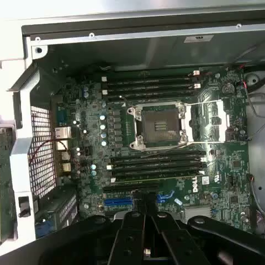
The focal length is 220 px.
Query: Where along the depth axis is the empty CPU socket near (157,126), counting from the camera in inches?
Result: Depth: 13.7 inches.
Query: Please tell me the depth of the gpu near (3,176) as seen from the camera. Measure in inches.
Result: About 11.5 inches from the camera.
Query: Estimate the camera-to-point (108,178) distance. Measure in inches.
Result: I'd estimate 13.8 inches.
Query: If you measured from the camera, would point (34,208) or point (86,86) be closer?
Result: Point (34,208) is closer.
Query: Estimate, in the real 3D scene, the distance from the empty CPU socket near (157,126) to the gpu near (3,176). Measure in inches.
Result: Around 9.2 inches.
